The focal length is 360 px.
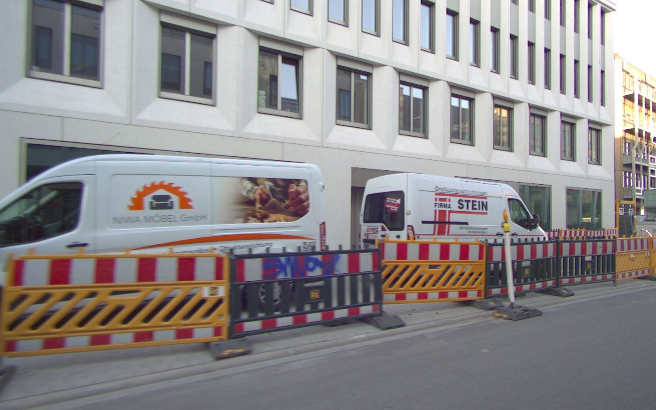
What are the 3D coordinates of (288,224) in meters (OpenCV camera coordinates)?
(-0.67, 0.32, 6.16)

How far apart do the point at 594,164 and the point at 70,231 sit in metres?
23.2

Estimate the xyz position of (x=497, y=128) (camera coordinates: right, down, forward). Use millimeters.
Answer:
(7522, -3251, 15714)

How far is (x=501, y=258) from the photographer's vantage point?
6.21 m

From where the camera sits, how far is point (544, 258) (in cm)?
693

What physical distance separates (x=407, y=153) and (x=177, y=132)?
25.0 feet

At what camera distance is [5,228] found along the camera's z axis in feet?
12.0

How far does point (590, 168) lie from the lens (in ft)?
62.2

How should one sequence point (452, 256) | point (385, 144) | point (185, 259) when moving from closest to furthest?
point (185, 259) < point (452, 256) < point (385, 144)

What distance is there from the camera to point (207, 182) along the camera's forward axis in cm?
559

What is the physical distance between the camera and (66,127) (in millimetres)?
8212

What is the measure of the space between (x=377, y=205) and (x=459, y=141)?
1067cm

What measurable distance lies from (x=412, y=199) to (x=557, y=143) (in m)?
14.2

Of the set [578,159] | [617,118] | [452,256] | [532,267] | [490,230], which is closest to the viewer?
[452,256]

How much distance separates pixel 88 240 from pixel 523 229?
934 cm

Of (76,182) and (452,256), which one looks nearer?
(76,182)

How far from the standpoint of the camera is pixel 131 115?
8.83 metres

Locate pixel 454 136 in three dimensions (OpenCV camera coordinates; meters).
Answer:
(5.12, -2.66, 14.43)

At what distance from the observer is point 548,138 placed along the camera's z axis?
17.2 m

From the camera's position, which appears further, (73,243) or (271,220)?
(271,220)

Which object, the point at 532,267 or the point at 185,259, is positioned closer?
the point at 185,259

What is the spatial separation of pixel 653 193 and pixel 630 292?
119ft

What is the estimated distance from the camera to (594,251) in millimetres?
7657
